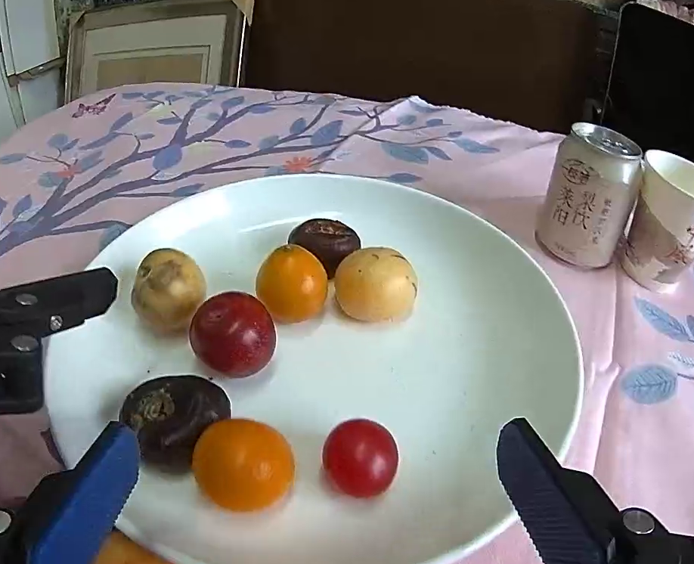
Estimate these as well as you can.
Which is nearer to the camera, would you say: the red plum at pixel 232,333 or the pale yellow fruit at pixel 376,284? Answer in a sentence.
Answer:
Between the red plum at pixel 232,333 and the pale yellow fruit at pixel 376,284, the one more in the foreground is the red plum.
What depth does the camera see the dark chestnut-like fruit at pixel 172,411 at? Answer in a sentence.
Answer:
Seen from the camera, the dark chestnut-like fruit at pixel 172,411 lies at a depth of 17.3 cm.
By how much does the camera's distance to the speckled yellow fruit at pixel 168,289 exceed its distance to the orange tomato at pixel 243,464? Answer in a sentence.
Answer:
The camera's distance to the speckled yellow fruit at pixel 168,289 is greater than its distance to the orange tomato at pixel 243,464 by 6.9 cm.
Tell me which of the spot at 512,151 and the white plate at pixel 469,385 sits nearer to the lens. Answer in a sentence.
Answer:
In the comparison between the spot at 512,151 and the white plate at pixel 469,385, the closer to the camera is the white plate at pixel 469,385.
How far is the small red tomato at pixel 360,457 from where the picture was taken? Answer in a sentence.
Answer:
The camera is separated from the small red tomato at pixel 360,457 by 16.0 cm.
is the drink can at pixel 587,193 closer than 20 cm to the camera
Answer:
no
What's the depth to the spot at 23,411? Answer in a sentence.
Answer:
The depth of the spot at 23,411 is 10.2 cm.
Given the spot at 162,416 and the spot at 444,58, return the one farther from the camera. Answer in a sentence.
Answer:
Of the spot at 162,416 and the spot at 444,58, the one sitting further away is the spot at 444,58.
